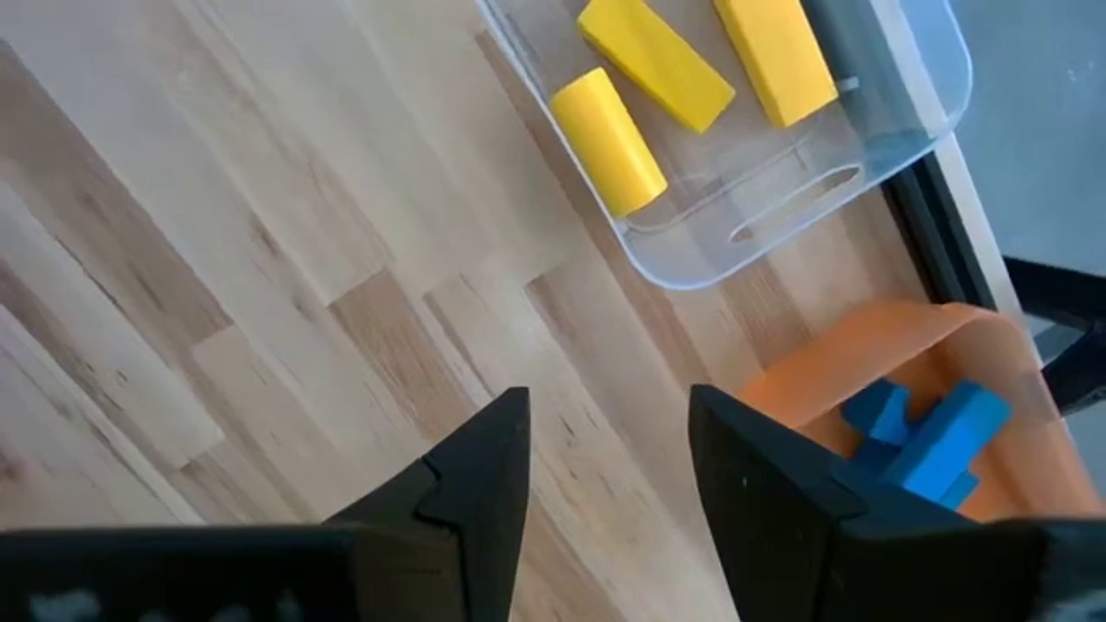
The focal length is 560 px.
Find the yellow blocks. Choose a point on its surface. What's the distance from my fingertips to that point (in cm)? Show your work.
Where the fingertips would meet: pixel (616, 407), depth ≈ 10.9 cm
Yellow blocks: pixel (666, 69), depth ≈ 25.0 cm
Ahead = object depth - fingertip depth = 25.0 - 10.9 = 14.1 cm
Right of the fingertips ≈ 3.6 cm
Down from the fingertips ≈ -12.7 cm
Straight-line distance = √(ahead² + right² + down²) = √(14.1² + 3.6² + (-12.7)²) = 19.3 cm
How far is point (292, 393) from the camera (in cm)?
29.6
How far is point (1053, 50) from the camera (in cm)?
29.5
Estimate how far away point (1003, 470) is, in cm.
32.4
